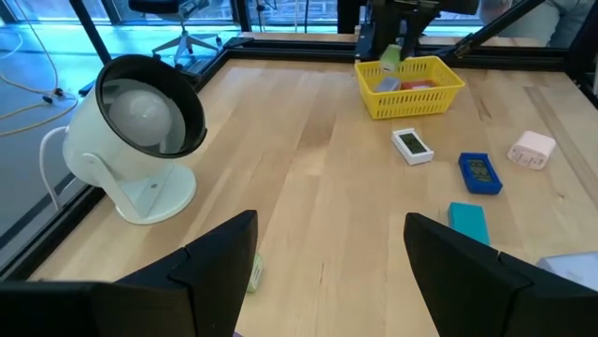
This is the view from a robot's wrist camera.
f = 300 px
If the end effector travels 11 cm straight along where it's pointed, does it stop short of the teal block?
Yes.
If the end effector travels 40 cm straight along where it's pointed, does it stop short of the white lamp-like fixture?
No.
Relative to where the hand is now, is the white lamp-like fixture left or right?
left
